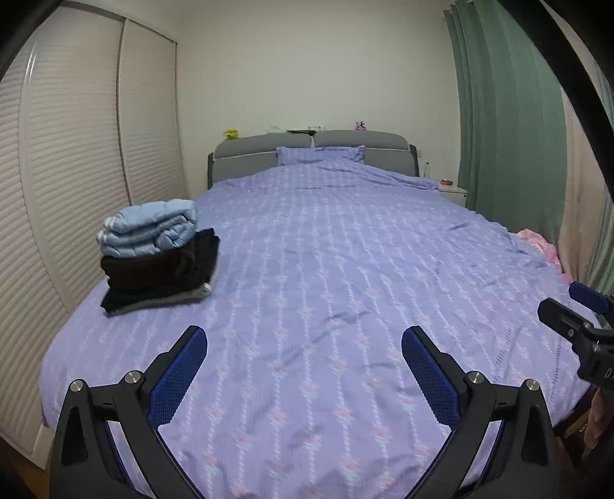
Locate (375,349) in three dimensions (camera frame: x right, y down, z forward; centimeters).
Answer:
(12.7, 15.6, 38.2)

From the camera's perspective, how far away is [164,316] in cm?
47.6

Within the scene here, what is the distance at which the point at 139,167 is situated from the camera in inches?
56.04

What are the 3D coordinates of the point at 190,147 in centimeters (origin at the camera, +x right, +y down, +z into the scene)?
(-118.3, -119.3, 205.8)

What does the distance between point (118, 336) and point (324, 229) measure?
72.2 centimetres

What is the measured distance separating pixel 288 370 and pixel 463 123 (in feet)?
8.555

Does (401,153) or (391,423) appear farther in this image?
(401,153)

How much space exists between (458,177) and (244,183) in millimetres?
2210

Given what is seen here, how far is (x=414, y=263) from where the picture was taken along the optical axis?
0.614 m

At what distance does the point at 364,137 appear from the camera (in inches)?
71.77

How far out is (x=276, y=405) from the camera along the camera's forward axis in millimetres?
314

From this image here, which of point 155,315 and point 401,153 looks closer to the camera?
point 155,315

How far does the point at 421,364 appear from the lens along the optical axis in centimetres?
8.3

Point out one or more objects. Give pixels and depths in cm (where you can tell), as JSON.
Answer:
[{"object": "purple bed", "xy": [326, 269], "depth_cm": 60.5}, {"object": "grey headboard", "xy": [291, 141], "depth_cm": 186.1}, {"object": "white nightstand", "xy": [453, 192], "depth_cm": 192.9}, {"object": "green curtain", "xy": [507, 127]}]

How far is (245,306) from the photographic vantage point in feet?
1.652

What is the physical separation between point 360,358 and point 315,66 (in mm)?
2416

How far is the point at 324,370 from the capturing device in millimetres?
361

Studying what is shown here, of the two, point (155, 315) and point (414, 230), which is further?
point (414, 230)
